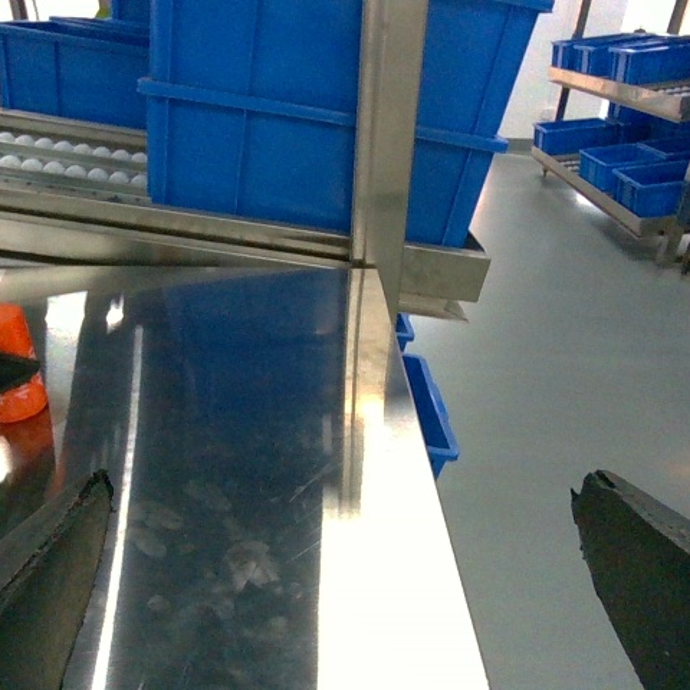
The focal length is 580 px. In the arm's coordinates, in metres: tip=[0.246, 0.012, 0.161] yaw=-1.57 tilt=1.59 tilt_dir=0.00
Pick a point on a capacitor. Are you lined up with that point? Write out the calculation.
Capacitor: at (2, 338)
Going straight down, the gripper lands: below the picture
Error right in the picture ≈ -0.217 m
Error up in the picture ≈ 0.285 m
Picture right, in the arm's axes = (cos(yaw), sin(yaw)) = (cos(-1.57), sin(-1.57)) = (0.001, -1.000)
Picture up, in the arm's axes = (-sin(yaw), cos(yaw)) = (1.000, 0.001)
Move = error right × picture right + error up × picture up = -0.217 × (0.001, -1.000) + 0.285 × (1.000, 0.001) = (0.285, 0.217) m
Goal = tip + move = (0.246, 0.012) + (0.285, 0.217) = (0.531, 0.229) m
Distance to move = √(0.285² + 0.217²) = 0.358 m
Lined up (within 0.02 m)? 0.358 ≥ 0.02, so no
